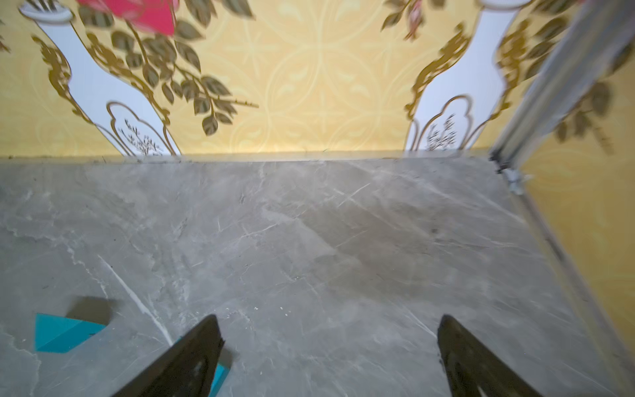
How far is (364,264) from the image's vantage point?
10.98 inches

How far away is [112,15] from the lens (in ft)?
0.924

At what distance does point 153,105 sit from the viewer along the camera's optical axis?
36.5cm

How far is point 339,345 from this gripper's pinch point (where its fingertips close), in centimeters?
16.5

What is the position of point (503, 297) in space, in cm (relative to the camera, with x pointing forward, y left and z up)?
(24.9, -20.6, -10.4)

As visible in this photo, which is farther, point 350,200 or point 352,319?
point 350,200

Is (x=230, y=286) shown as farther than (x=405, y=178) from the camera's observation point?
No

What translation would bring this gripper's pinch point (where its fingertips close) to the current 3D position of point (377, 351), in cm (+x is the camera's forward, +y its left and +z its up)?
(13.1, -5.8, -9.4)

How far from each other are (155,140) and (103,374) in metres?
0.335

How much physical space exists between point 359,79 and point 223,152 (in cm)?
27.4

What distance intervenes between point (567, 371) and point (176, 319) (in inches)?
15.69

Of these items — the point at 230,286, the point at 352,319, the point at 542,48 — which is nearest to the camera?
the point at 352,319

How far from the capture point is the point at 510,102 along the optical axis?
34.7 cm

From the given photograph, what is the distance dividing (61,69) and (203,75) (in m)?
0.211

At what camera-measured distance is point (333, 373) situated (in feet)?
0.712

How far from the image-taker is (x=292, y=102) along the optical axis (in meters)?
0.355

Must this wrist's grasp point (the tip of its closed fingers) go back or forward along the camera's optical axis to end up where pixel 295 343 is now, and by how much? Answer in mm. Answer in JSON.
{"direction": "forward", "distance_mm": 138}

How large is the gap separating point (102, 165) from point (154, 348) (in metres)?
0.359

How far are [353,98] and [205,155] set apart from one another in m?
0.286

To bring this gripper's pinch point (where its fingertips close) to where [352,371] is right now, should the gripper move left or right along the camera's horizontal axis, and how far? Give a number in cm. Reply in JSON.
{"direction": "right", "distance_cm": 3.2}

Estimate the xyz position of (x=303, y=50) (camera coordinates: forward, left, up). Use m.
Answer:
(0.301, 0.021, 0.186)

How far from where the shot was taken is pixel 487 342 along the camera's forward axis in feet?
0.738

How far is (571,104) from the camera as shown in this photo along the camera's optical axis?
0.294 meters

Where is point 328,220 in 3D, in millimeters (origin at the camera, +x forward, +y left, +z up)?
(317, -13, -29)

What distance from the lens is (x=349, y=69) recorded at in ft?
1.040

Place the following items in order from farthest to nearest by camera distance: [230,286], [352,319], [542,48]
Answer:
1. [542,48]
2. [230,286]
3. [352,319]
